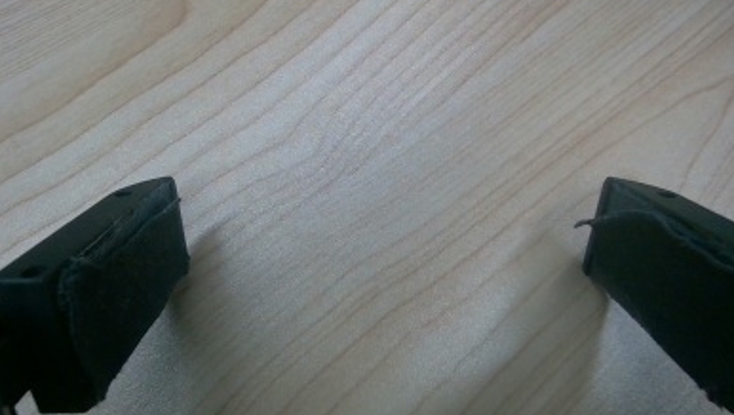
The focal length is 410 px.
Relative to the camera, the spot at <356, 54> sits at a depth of 121 millimetres.
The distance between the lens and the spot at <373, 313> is 94 millimetres.
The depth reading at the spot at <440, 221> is 103 millimetres.
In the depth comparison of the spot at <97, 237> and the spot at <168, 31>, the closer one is the spot at <97, 237>.
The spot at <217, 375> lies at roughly 87 millimetres from the camera.
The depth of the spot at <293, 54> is 121 millimetres.
